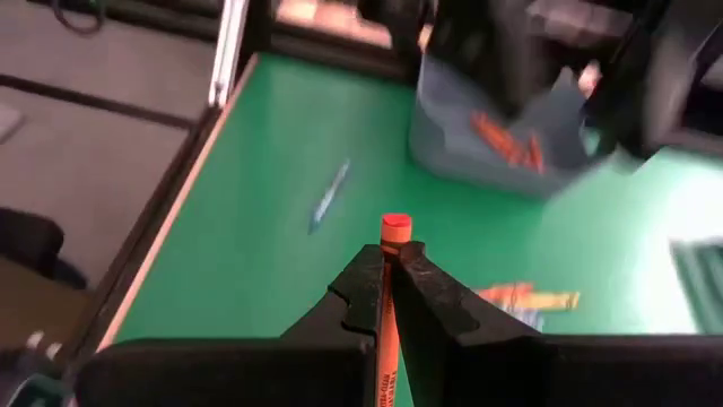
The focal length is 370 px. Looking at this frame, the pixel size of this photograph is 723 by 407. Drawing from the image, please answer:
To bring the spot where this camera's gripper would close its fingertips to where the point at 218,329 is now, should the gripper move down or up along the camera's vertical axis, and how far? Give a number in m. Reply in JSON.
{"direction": "down", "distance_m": 0.073}

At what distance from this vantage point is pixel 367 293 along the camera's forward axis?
73 millimetres

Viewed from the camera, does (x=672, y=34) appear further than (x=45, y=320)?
No

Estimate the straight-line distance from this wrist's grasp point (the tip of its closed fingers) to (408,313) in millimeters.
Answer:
25

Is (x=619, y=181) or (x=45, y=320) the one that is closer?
(x=45, y=320)

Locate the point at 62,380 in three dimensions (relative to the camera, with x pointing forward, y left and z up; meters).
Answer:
(0.211, 0.171, -0.104)

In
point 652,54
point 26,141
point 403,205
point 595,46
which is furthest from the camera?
point 26,141

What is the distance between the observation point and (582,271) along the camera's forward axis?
359mm

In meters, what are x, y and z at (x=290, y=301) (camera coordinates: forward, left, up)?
(0.284, 0.053, -0.077)

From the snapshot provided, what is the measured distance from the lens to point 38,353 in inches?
7.85

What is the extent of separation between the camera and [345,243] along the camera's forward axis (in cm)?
32.6

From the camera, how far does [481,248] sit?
13.89 inches

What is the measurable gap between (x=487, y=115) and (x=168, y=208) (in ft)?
1.281

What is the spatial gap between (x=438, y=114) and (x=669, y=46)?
1.154 ft

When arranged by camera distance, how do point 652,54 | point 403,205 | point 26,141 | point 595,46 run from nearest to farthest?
point 652,54 → point 595,46 → point 403,205 → point 26,141

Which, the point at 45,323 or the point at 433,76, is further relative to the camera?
the point at 433,76

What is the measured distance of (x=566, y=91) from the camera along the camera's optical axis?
1.421ft

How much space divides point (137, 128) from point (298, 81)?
1115mm

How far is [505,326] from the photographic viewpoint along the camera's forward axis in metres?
0.062

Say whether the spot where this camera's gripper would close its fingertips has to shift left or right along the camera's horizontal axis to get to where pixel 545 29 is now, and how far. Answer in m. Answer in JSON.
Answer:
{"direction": "right", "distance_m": 0.071}

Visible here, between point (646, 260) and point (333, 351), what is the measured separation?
469mm

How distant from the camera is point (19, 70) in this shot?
134.3 centimetres

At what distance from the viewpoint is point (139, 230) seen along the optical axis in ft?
0.963

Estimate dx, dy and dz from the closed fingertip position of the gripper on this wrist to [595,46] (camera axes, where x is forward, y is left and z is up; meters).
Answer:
(0.051, -0.094, 0.086)

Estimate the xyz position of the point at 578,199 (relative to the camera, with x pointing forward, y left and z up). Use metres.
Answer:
(0.424, -0.255, 0.002)

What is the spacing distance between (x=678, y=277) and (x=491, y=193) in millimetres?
209

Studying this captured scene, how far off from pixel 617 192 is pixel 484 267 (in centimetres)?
23.8
